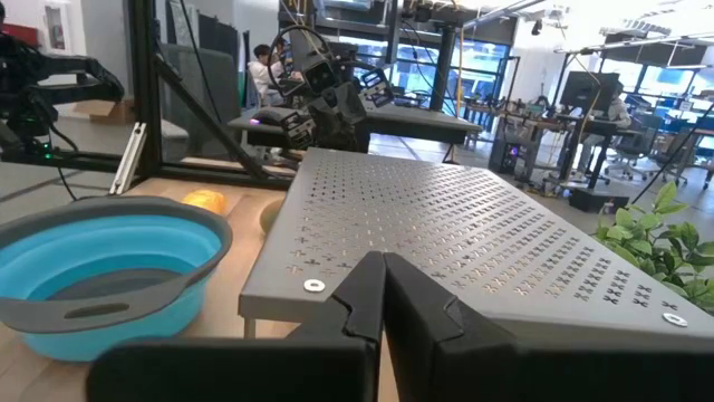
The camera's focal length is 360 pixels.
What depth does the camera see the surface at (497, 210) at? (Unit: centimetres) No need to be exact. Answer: 30 centimeters.
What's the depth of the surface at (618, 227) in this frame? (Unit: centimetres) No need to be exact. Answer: 32 centimeters.
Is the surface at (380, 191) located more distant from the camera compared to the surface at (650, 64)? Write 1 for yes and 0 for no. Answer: 0
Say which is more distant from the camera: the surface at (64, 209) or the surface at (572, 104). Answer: The surface at (572, 104).
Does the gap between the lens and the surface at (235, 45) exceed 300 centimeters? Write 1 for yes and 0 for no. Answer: 1
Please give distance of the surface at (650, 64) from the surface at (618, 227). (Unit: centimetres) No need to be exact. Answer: 605 centimeters.
